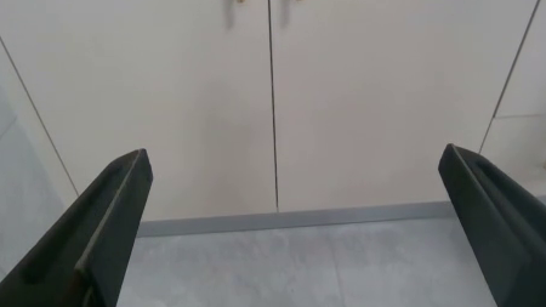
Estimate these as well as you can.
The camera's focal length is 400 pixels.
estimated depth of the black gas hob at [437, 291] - black gas hob not found
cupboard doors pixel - [185, 64]
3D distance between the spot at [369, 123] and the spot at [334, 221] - 33 cm
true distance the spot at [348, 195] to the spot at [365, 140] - 15 cm
